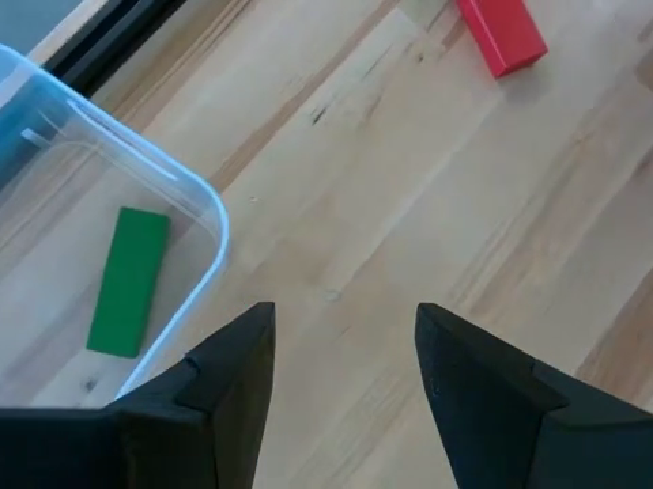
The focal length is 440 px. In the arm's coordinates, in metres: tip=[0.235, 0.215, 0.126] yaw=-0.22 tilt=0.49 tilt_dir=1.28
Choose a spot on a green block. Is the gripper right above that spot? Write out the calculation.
Green block: pixel (121, 318)
Going straight down, the gripper lands at: (321, 318)
Offset right in the picture ~ -0.106 m
Offset up in the picture ~ 0.000 m
Picture right, in the arm's axes = (cos(yaw), sin(yaw)) = (cos(-0.22), sin(-0.22)) = (0.976, -0.218)
Picture up, in the arm's axes = (-sin(yaw), cos(yaw)) = (0.218, 0.976)
Move = offset right * picture right + offset up * picture up = -0.106 * (0.976, -0.218) + 0.000 * (0.218, 0.976) = (-0.103, 0.023) m
Target = tip + move = (0.235, 0.215) + (-0.103, 0.023) = (0.132, 0.238) m
Distance to move = sqrt((-0.103)**2 + 0.023**2) = 0.106 m
Lined up (within 0.02 m)? 0.106 >= 0.02, so no
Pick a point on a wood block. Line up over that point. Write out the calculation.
Wood block: pixel (508, 35)
Going straight down, the gripper lands at: (321, 318)
Offset right in the picture ~ 0.111 m
Offset up in the picture ~ 0.165 m
Picture right, in the arm's axes = (cos(yaw), sin(yaw)) = (cos(-0.22), sin(-0.22)) = (0.976, -0.218)
Picture up, in the arm's axes = (-sin(yaw), cos(yaw)) = (0.218, 0.976)
Move = offset right * picture right + offset up * picture up = 0.111 * (0.976, -0.218) + 0.165 * (0.218, 0.976) = (0.144, 0.137) m
Target = tip + move = (0.235, 0.215) + (0.144, 0.137) = (0.379, 0.352) m
Distance to move = sqrt(0.144**2 + 0.137**2) = 0.199 m
Lined up to begin with (within 0.02 m)? 0.199 >= 0.02, so no
